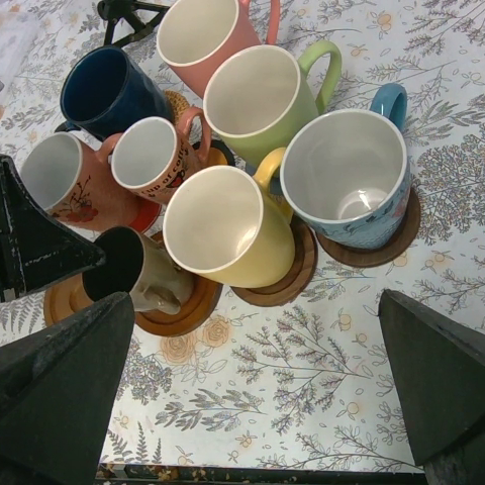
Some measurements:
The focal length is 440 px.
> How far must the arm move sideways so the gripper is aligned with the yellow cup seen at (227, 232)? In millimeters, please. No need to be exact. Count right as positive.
-26
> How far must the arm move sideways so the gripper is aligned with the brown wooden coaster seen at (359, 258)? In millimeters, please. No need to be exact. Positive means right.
+85
